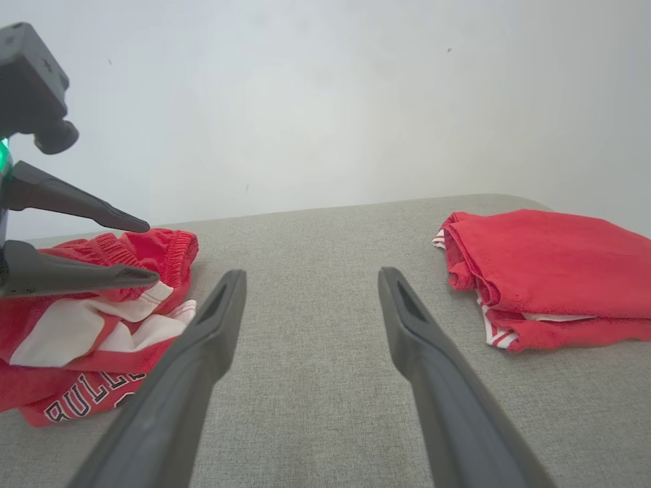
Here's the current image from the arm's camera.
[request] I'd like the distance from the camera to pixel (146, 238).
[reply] Its depth is about 306 mm.
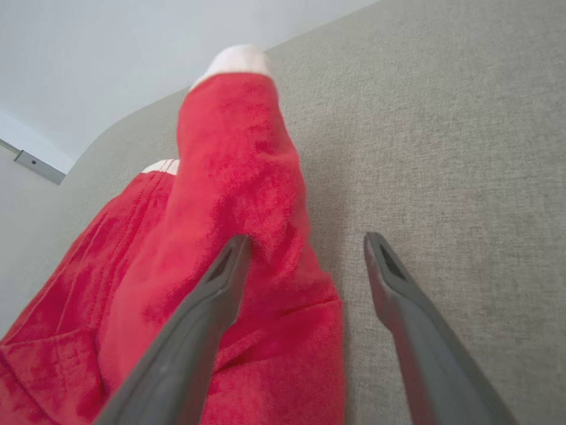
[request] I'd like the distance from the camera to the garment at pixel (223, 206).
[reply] Its depth is about 112 mm.
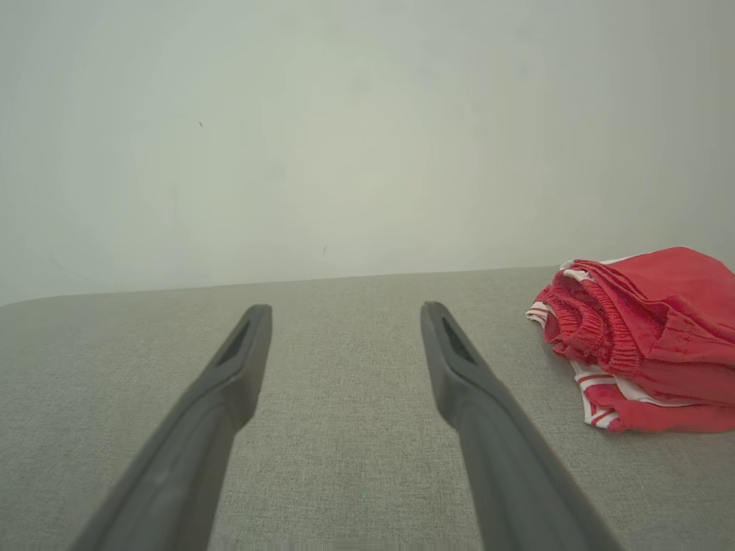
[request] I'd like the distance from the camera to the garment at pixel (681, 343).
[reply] Its depth is about 234 mm.
